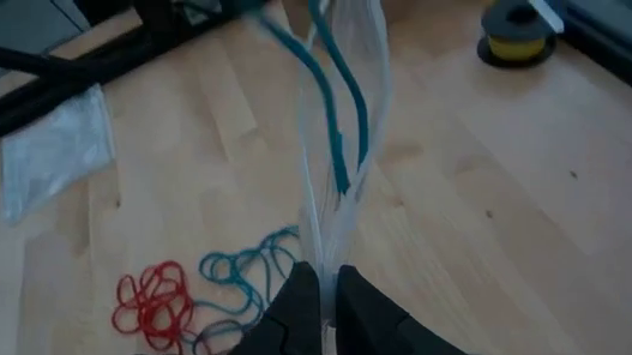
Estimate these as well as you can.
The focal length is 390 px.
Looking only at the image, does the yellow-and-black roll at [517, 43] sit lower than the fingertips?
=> No.
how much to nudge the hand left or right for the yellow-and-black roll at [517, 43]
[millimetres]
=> Right: 201 millimetres.
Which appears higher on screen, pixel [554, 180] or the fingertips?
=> Pixel [554, 180].
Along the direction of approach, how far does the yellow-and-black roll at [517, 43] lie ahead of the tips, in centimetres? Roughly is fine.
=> 29 centimetres.
